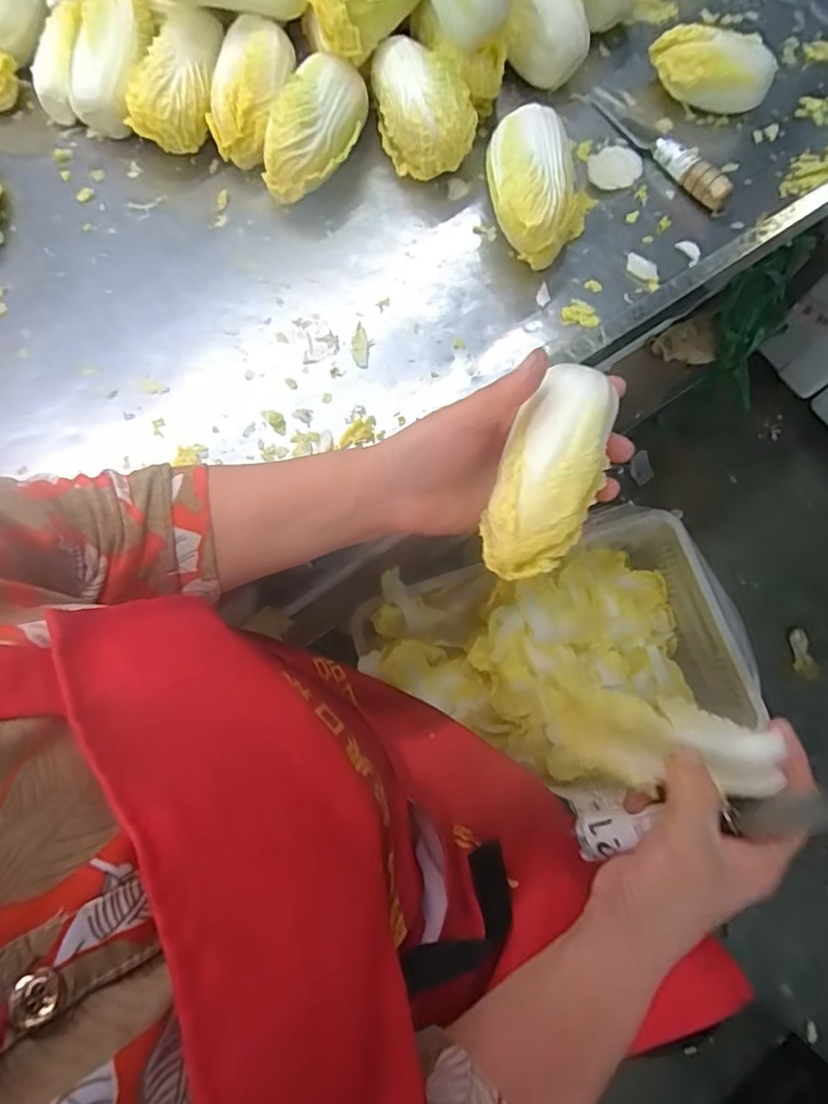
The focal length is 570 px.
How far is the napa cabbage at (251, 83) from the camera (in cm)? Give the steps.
Opposite edges: (271, 21), (223, 159)
Physical span ≈ 14.6 cm
Apparent span = √((271 - 223)² + (159 - 21)²) = 146 px
Depth = focal length · physical span / apparent span = 570 · 14.6 / 146 = 57.0 cm
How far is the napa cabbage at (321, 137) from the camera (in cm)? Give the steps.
Opposite edges: (354, 67), (275, 199)
Physical span ≈ 15.1 cm
Apparent span = √((354 - 275)² + (199 - 67)²) = 154 px
Depth = focal length · physical span / apparent span = 570 · 15.1 / 154 = 55.9 cm
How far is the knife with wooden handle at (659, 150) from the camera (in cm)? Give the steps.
Opposite edges: (590, 92), (727, 202)
Physical span ≈ 17.6 cm
Apparent span = √((727 - 590)² + (202 - 92)²) = 176 px
Depth = focal length · physical span / apparent span = 570 · 17.6 / 176 = 57.0 cm
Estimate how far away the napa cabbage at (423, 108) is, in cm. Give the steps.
Opposite edges: (414, 40), (414, 180)
Physical span ≈ 13.7 cm
Apparent span = 180 - 40 = 140 px
Depth = focal length · physical span / apparent span = 570 · 13.7 / 140 = 55.8 cm
